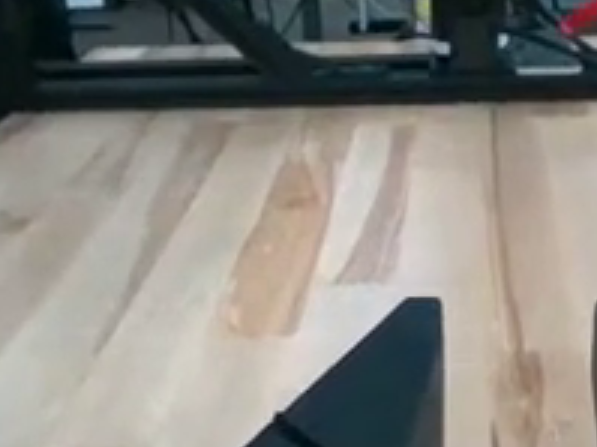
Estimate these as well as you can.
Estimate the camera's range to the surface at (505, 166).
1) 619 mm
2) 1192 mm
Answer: 1)
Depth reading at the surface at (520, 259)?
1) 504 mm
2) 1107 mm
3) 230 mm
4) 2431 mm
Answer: 1)
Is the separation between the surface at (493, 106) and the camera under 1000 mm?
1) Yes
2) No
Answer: 1)
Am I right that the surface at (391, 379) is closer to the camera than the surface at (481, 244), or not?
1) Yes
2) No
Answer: 1)
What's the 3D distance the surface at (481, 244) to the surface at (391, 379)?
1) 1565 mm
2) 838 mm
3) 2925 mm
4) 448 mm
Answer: 4)
